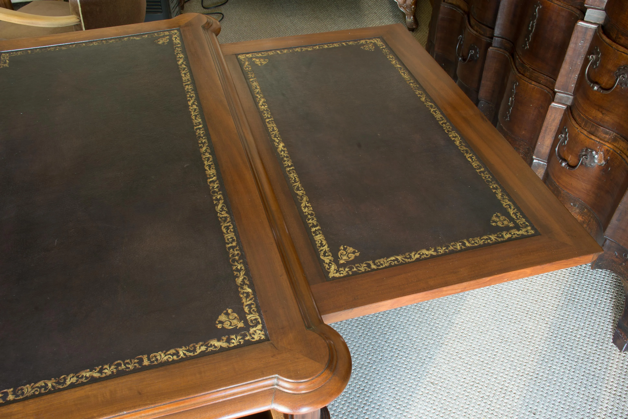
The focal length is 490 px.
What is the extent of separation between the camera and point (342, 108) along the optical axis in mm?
1268

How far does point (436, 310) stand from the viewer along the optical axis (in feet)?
4.65

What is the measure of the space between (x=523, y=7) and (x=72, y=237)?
1.48 m

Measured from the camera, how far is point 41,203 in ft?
3.03

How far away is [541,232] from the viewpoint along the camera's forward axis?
979 millimetres

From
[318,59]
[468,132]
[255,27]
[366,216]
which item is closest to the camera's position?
[366,216]

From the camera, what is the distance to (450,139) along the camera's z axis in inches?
46.9

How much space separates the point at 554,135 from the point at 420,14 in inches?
59.8

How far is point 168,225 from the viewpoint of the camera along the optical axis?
881 mm

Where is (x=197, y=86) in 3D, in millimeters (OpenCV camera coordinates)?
(-292, -309, 1229)

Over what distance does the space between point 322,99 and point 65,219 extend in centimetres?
70

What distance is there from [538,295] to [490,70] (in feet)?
2.73

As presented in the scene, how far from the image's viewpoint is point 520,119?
1.66m

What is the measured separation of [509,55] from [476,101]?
29cm

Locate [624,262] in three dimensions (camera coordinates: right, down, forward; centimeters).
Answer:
(85, 14, 134)

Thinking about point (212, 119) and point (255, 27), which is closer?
point (212, 119)

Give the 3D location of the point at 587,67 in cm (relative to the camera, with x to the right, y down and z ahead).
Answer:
(73, -38, 130)

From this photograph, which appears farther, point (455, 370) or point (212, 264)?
point (455, 370)

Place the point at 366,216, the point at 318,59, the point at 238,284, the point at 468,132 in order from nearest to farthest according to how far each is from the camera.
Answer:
the point at 238,284
the point at 366,216
the point at 468,132
the point at 318,59

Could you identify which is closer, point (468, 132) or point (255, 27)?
point (468, 132)

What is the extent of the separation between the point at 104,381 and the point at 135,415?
0.21 ft

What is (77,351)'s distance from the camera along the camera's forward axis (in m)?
0.70

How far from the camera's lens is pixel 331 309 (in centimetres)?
83
